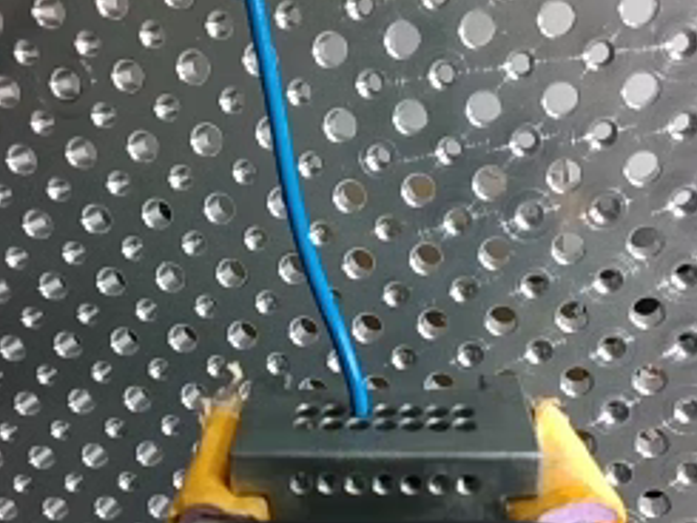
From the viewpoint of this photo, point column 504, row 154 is 234 millimetres away.
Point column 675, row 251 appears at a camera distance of 231 millimetres.
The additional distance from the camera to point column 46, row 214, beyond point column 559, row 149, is 39 millimetres.
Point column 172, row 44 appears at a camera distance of 246 millimetres.
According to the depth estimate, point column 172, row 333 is 271 millimetres from the camera.
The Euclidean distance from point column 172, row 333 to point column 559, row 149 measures 131 millimetres.
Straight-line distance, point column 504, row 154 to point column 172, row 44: 98 millimetres.
